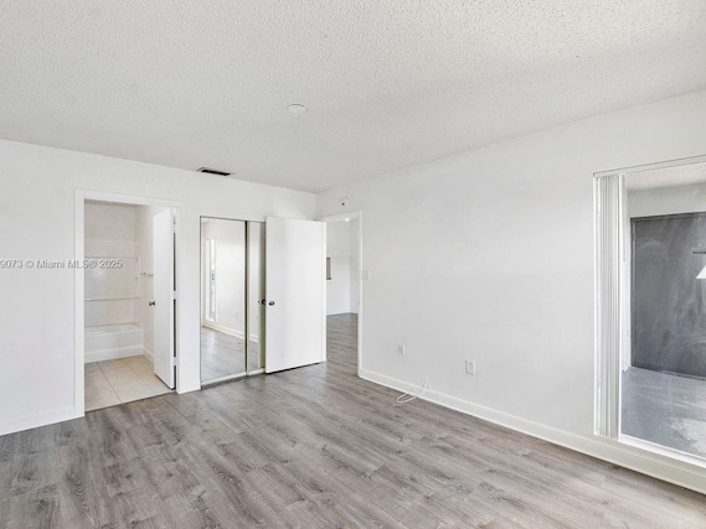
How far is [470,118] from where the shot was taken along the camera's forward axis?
2733 millimetres

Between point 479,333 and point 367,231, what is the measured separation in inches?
75.1

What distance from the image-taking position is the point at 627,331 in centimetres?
269

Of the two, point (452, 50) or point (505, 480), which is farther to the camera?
point (505, 480)

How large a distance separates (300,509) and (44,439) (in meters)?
2.43

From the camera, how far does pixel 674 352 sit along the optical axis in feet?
8.26

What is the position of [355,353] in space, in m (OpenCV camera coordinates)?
(0.05, 1.43, 5.91)

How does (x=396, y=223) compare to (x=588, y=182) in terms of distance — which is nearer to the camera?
(x=588, y=182)

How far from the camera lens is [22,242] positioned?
10.9 ft

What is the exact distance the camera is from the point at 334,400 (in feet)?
12.7

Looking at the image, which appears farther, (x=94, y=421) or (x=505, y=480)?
(x=94, y=421)

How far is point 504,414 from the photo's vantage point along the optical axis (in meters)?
3.21

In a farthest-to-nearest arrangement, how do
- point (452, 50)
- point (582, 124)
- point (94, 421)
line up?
point (94, 421), point (582, 124), point (452, 50)

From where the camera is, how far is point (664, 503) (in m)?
2.12

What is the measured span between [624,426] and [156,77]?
12.8 ft

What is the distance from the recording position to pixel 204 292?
5443 mm

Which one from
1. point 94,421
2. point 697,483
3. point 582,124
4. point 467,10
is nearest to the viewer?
point 467,10

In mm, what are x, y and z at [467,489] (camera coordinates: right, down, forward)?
(724, 1425, 2301)

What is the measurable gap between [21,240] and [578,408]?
4822 millimetres

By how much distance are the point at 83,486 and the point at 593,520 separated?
3.09 m

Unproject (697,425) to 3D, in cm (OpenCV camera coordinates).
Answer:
(234, 109, 242)

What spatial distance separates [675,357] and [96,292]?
7.43 m

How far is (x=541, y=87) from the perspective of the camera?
224cm
